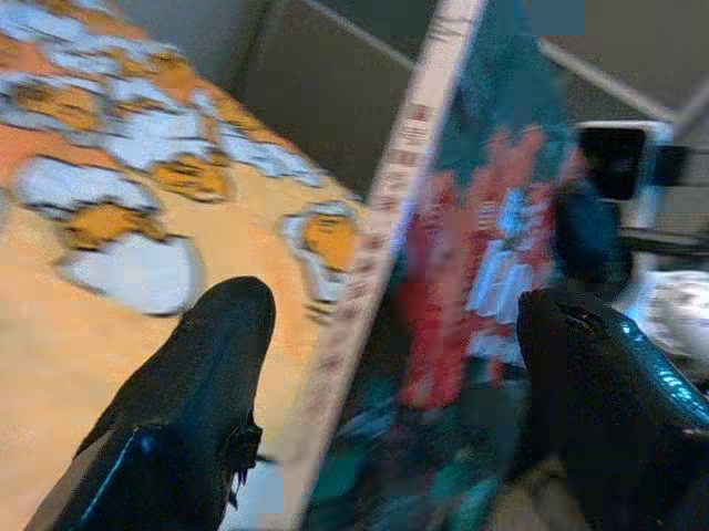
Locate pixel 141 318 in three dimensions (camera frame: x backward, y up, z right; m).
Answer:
(-0.384, -0.041, -0.187)

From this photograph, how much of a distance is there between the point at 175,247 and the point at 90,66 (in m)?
0.44

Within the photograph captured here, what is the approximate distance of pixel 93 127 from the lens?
22.76 inches

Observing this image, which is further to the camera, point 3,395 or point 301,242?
point 301,242

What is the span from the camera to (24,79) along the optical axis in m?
0.59

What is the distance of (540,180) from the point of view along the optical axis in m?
0.16

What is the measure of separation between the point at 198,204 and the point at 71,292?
224 millimetres

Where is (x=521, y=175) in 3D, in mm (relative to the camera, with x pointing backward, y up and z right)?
(-150, 32, 54)

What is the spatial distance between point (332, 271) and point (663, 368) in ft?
1.75

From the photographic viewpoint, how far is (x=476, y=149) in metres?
0.12

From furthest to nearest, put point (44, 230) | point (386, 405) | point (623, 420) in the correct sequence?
point (44, 230)
point (386, 405)
point (623, 420)

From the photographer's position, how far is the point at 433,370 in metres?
0.13

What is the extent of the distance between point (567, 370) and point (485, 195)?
68 mm

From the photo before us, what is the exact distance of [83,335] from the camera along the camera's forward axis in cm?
34.0

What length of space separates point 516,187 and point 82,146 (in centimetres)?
56.0

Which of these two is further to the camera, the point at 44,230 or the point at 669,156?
the point at 44,230

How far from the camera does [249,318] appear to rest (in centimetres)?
8.3

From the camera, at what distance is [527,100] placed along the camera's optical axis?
13.8 cm

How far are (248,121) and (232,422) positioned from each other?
858mm

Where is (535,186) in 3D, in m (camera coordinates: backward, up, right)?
(-0.160, 0.030, 0.063)

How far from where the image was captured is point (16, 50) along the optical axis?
2.095ft

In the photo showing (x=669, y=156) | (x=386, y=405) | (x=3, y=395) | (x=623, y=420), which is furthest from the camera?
(x=3, y=395)

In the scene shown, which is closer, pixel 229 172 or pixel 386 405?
pixel 386 405
